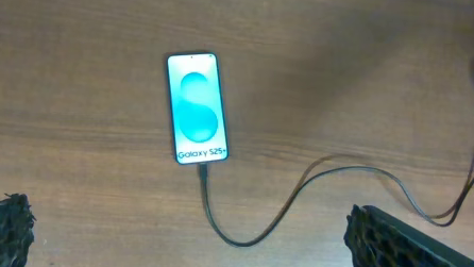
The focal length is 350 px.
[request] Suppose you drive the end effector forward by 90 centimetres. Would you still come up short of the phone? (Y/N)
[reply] N
